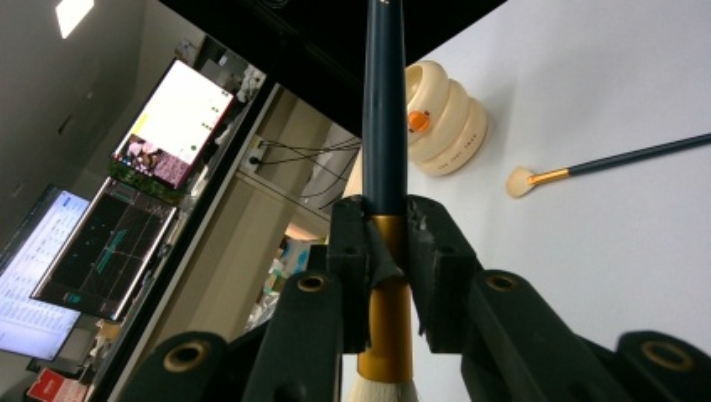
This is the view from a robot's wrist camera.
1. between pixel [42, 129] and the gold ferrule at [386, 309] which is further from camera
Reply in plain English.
That would be pixel [42, 129].
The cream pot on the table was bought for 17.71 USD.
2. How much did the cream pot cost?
17.71 USD
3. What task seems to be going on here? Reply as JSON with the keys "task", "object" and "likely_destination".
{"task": "picking up brushes and putting them away", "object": "brush with a dark handle", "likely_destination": "cream pot"}
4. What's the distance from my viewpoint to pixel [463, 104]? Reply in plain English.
Depth: 0.4 m.
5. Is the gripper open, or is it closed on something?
Closed on a brush
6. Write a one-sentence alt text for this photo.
A black gripper holds a dark-handled brush above a white table, with a similar brush and a cream ringed pot nearby and computer screens in the background.
